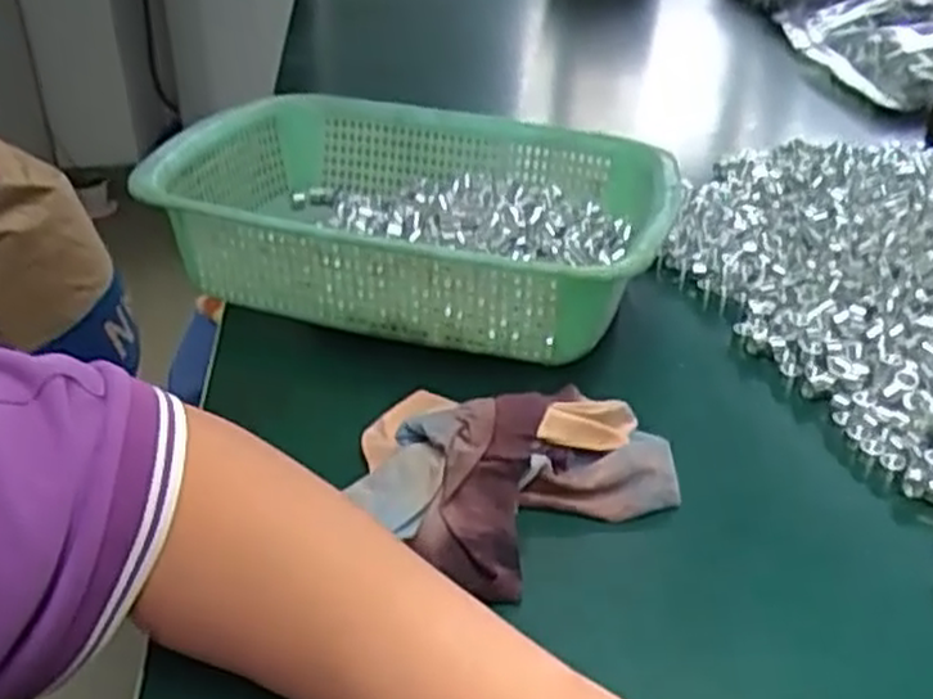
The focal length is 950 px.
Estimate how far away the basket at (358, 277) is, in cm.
58.5
